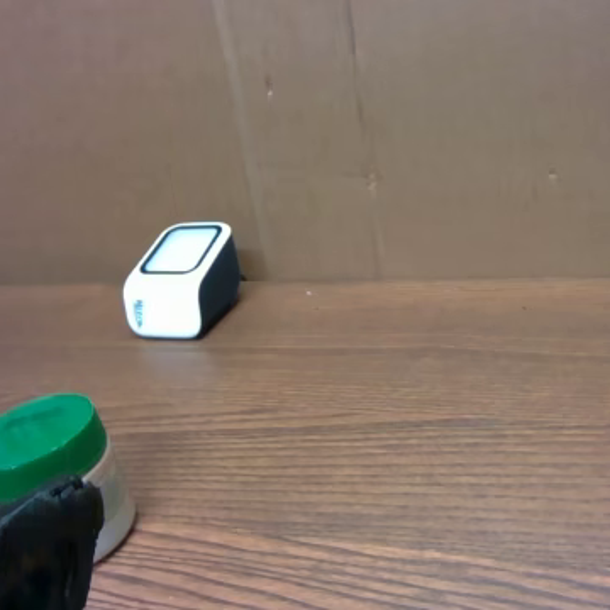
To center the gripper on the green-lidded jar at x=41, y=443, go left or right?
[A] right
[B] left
[B]
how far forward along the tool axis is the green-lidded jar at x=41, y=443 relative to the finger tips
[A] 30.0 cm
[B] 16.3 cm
[B]
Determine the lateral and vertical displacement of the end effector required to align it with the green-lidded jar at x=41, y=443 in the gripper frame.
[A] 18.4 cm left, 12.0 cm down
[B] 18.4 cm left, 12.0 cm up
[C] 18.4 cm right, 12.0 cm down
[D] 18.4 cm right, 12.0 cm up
[A]
